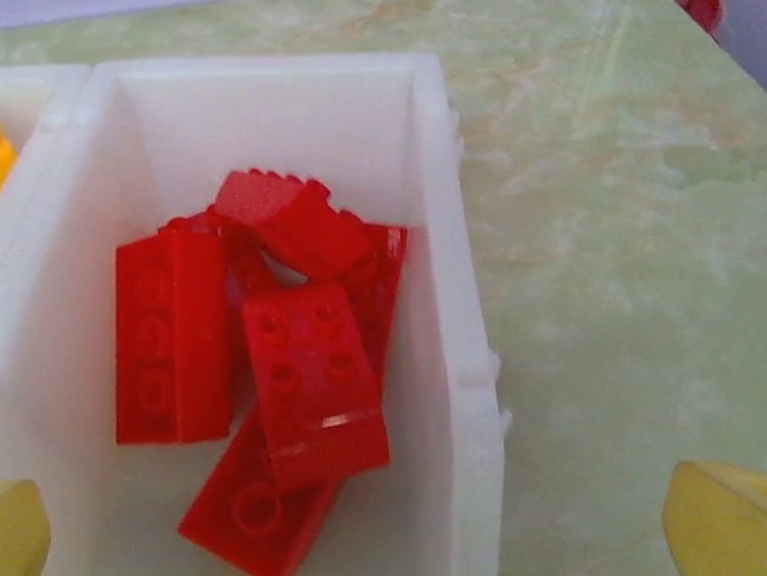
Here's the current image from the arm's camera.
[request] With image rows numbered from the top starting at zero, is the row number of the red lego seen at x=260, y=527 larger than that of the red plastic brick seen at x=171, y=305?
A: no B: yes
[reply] B: yes
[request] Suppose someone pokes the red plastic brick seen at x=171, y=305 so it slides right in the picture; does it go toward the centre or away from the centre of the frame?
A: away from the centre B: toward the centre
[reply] B: toward the centre
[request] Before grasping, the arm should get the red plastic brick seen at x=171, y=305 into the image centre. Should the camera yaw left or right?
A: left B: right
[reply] A: left
